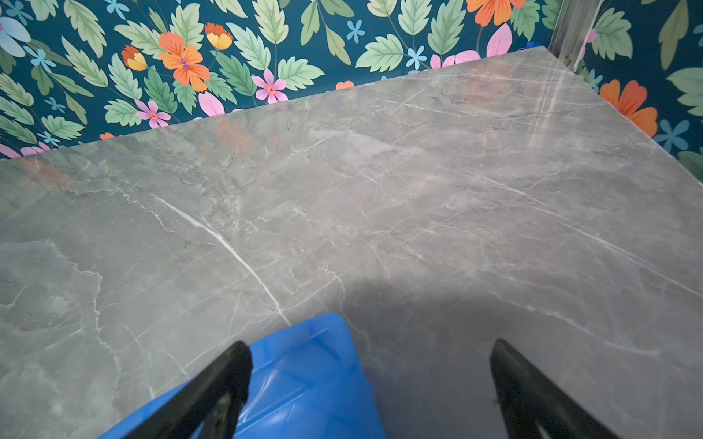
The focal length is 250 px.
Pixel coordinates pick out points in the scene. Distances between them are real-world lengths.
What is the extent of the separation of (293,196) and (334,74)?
0.24 metres

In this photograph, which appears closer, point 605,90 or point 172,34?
point 605,90

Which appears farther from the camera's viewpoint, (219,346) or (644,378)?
(219,346)

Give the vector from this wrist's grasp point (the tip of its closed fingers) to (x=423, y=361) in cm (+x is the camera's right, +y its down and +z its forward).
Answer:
(3.6, 3.6, 5.7)

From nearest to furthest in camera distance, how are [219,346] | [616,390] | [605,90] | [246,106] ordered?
[616,390] < [219,346] < [605,90] < [246,106]

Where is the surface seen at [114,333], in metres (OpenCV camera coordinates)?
(-0.210, 0.095, 0.204)

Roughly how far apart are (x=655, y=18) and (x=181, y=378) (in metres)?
0.53

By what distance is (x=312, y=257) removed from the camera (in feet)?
0.70

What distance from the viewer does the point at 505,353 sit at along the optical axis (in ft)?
0.28

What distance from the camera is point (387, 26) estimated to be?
35.8 centimetres

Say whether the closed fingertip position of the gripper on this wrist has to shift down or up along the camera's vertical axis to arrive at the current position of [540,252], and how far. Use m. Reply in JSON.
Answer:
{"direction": "up", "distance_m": 0.023}

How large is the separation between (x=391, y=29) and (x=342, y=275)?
0.34m

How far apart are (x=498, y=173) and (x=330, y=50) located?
0.31 m

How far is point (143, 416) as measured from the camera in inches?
4.28

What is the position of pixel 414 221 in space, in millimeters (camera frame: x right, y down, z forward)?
(42, 8, 215)

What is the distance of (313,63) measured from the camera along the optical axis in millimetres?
394

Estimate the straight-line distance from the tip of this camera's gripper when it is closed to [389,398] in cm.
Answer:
7.3

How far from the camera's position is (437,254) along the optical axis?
19.3 centimetres

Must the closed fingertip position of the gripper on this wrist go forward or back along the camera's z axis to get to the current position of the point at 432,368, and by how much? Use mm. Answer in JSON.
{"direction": "forward", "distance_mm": 54}

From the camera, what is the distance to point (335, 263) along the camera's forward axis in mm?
205

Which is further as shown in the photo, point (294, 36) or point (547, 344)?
point (294, 36)

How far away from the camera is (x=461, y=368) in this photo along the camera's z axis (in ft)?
0.48

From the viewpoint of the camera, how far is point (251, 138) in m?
0.36

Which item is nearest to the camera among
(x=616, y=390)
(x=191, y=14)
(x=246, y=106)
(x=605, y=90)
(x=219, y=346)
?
(x=616, y=390)

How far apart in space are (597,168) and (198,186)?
0.42 metres

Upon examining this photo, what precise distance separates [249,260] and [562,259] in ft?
0.82

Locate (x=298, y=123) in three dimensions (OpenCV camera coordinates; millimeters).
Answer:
(-99, -121, 359)
